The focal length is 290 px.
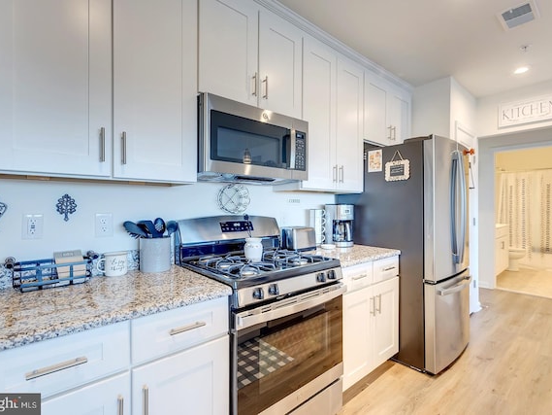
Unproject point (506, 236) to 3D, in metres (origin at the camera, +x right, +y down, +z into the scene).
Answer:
(4.34, 0.55, 5.25)

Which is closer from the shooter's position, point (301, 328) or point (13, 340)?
point (13, 340)

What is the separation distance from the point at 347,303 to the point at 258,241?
0.74 metres

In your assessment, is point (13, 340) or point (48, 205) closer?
point (13, 340)

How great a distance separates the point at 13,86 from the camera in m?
1.09

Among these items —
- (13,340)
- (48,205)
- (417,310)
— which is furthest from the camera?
(417,310)

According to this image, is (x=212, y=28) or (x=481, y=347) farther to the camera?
(x=481, y=347)

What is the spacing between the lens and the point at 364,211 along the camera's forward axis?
2547 millimetres

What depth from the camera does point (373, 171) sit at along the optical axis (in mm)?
2514

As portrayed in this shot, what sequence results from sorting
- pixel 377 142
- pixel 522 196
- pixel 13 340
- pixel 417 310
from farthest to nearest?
pixel 522 196, pixel 377 142, pixel 417 310, pixel 13 340

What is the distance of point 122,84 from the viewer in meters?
1.32

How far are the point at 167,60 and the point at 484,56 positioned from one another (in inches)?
109

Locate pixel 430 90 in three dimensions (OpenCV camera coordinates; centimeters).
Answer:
(170, -128, 309)

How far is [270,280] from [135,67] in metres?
1.18

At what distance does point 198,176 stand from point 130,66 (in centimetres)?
61

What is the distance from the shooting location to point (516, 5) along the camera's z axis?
1885 mm

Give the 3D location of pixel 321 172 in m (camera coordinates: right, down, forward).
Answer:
(0.36, -0.27, 2.22)

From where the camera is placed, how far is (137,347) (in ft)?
3.42

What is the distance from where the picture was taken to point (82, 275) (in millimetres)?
1348

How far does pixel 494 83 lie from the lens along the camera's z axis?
310 centimetres

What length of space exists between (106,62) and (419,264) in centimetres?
234

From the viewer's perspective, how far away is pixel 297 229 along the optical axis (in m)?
2.14

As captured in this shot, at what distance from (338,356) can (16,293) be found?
1635 millimetres
